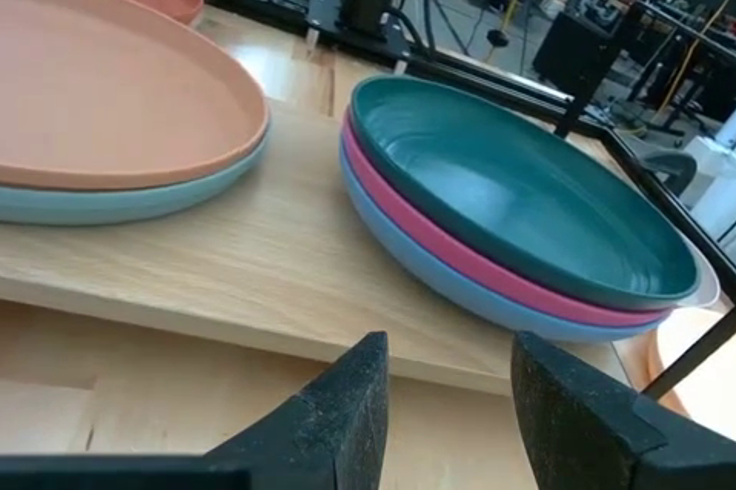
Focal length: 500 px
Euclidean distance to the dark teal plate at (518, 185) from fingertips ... 22.9 centimetres
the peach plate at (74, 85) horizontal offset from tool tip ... left 18.3 centimetres
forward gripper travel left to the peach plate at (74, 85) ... 17.3 centimetres
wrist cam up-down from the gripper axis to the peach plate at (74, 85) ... up 5.3 centimetres
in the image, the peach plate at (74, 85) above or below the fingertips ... above
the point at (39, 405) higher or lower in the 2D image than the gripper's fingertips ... lower
